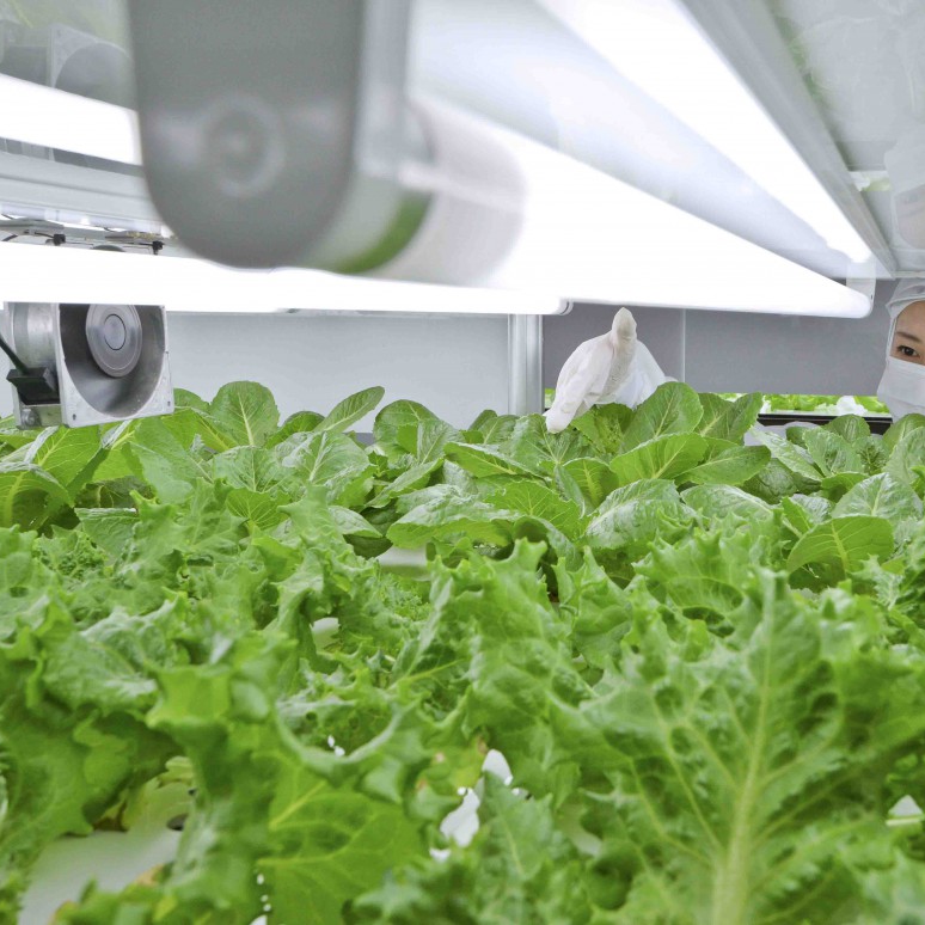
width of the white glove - 0.09 metres
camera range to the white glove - 1.58 metres
